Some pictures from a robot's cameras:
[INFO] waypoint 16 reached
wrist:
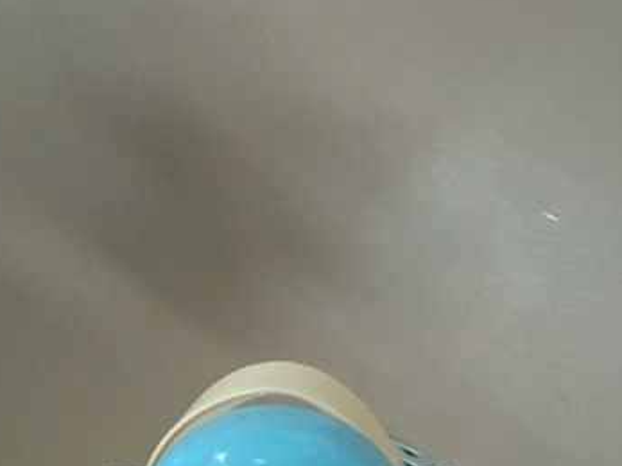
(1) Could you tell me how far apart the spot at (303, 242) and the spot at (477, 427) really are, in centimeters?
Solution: 13.5 cm
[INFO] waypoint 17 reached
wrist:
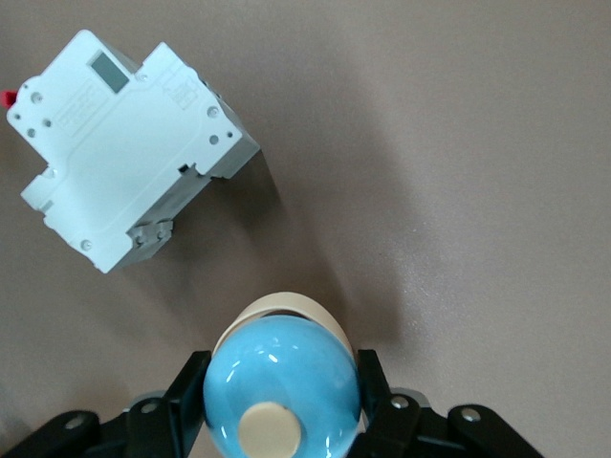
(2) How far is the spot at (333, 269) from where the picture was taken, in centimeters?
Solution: 16.4 cm
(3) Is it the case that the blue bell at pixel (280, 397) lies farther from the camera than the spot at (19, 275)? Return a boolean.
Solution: False
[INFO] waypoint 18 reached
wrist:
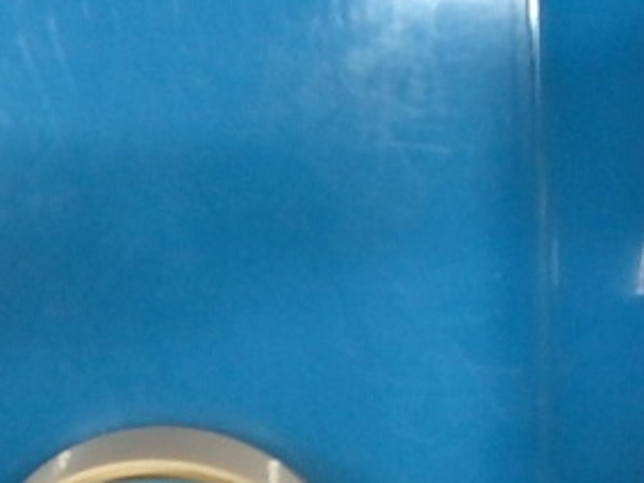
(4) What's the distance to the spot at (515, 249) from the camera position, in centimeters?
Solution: 14.1 cm
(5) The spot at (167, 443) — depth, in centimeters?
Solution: 13.6 cm
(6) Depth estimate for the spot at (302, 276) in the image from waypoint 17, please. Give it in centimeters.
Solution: 16.5 cm
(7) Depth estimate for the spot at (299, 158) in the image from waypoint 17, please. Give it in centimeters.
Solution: 16.1 cm
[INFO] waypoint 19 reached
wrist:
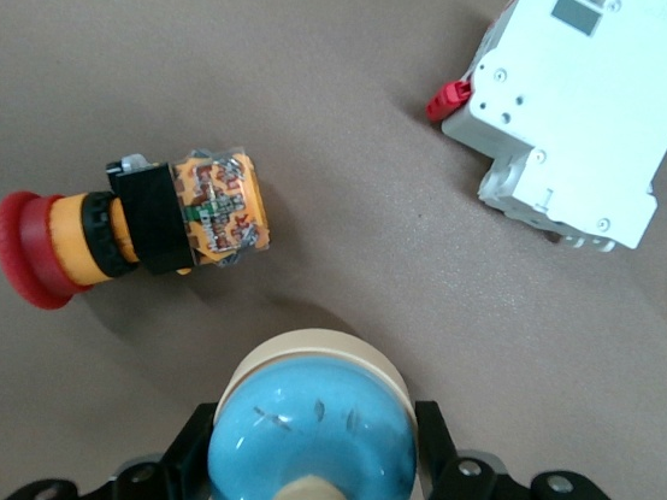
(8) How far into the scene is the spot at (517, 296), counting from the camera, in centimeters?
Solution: 17.4 cm
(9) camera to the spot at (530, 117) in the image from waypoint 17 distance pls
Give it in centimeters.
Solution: 15.4 cm
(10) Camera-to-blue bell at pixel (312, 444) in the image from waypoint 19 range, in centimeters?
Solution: 11.6 cm
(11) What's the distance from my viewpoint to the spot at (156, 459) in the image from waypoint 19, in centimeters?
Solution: 12.3 cm
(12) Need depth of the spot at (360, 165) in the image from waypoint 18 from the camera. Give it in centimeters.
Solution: 13.7 cm
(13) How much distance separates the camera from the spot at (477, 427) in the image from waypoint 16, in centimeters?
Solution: 36.5 cm
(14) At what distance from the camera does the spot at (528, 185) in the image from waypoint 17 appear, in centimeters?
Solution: 15.6 cm
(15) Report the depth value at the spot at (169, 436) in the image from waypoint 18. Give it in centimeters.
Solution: 13.9 cm
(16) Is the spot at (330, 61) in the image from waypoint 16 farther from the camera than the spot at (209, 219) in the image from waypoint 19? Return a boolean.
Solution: True
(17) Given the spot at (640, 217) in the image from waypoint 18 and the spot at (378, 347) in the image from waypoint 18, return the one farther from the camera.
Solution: The spot at (378, 347) in the image from waypoint 18
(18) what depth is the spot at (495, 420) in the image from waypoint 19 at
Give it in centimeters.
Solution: 17.8 cm
